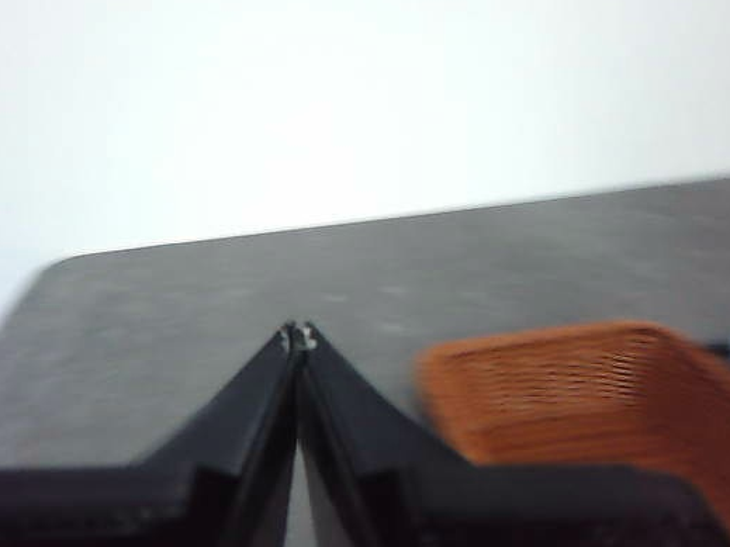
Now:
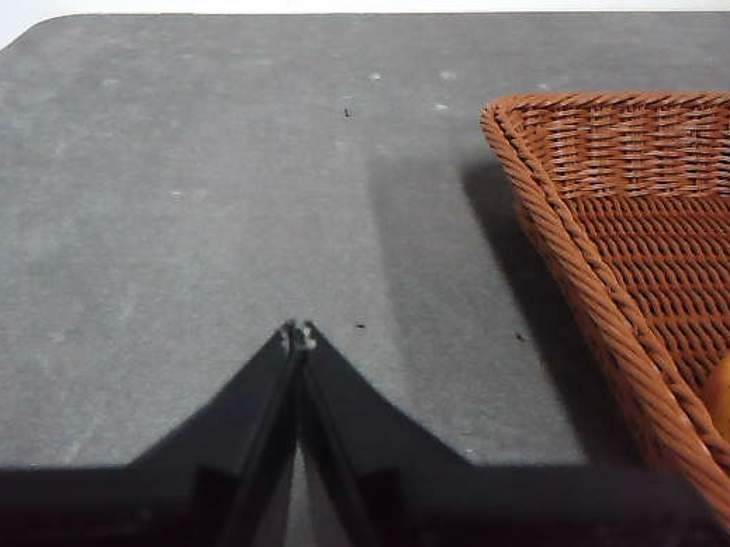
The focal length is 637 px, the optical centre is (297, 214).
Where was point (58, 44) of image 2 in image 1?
[56, 292]
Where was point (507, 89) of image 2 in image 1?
[447, 307]
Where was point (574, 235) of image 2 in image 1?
hidden
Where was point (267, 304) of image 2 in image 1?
out of view
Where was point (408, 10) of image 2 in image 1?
[358, 221]
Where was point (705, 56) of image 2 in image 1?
[610, 247]
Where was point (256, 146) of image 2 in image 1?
hidden
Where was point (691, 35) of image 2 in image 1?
[597, 225]
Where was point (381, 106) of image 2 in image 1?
[343, 333]
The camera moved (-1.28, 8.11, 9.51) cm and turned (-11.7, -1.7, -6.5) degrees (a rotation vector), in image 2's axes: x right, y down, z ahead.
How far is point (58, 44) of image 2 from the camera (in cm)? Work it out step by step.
Match in image 1: (56, 292)
Lens distortion: small
Corrected for the turn = (56, 292) rotated by (11.7, 1.7, 6.5) degrees = (78, 135)
Shift in y = 135 − 44 = 91 px
Pixels from centre = 135 − 214 = -79 px
Depth = (focal length × move down − pixels from centre × move ahead) ÷ shift = (637 × 8.11 − (-79) × 9.51) ÷ 91 = (5166.07 − (-751.29)) ÷ 91 = 5917.36 ÷ 91 = 65.0 cm
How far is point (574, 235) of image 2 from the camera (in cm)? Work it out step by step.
Match in image 1: hidden, so can't triangulate
Depth by eye ≈ 25.2 cm
